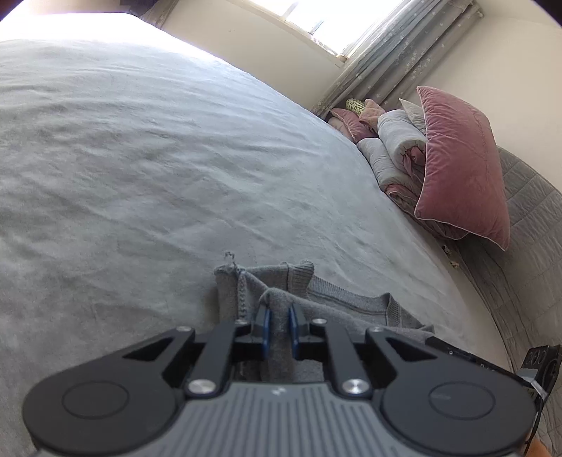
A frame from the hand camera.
### In this picture, how far from the camera is point 204,312?
6 inches.

### From the camera, how far is point 155,63?
18 inches.

### whether point 67,328 is farther from the viewer than the pink velvet cushion located at 463,165
(Y/N)
N.

### How much extra distance from the camera does point 267,69 have compared with point 139,173?
66 inches.

